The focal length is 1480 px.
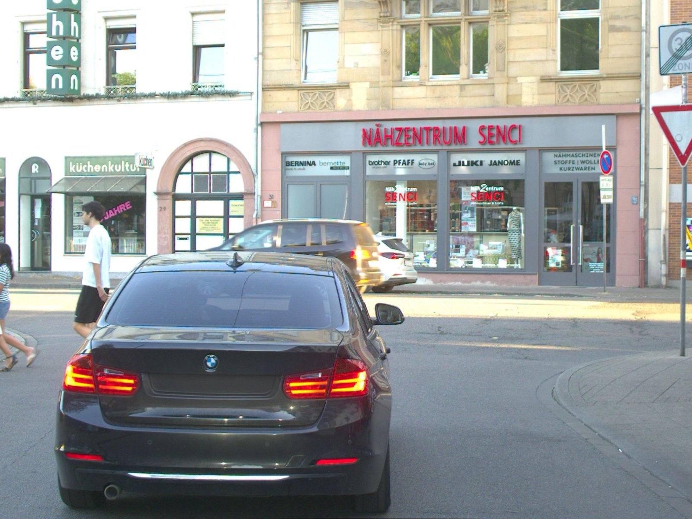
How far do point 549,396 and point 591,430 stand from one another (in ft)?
7.28

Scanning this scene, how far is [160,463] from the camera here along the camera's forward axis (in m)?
7.09

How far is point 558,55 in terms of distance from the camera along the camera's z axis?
125 feet

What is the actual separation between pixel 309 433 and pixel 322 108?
111ft

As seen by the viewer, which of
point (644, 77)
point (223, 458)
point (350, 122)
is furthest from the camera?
point (350, 122)

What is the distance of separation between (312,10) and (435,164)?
18.4 feet

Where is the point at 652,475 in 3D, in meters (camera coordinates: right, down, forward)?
(2.02, 1.41, 9.75)

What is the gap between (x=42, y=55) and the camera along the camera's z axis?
44494mm

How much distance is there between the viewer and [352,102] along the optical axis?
40314 mm

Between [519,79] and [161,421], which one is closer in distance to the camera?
[161,421]

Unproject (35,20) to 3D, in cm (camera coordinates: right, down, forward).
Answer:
(-922, -704, 4407)

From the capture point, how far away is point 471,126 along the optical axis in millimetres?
38984

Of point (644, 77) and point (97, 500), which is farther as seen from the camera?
point (644, 77)

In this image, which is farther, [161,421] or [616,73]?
[616,73]

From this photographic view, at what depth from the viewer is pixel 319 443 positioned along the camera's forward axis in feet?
23.4

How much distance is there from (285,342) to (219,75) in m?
37.0

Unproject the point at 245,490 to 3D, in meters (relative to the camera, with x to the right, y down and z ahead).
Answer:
(-0.48, 1.09, 7.06)

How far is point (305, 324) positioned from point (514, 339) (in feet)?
43.1

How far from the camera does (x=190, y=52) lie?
4211 centimetres

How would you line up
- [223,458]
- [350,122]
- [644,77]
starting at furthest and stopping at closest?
1. [350,122]
2. [644,77]
3. [223,458]

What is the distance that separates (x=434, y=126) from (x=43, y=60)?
12.8 meters

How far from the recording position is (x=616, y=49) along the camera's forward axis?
37.7m

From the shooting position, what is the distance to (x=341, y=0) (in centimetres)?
4057
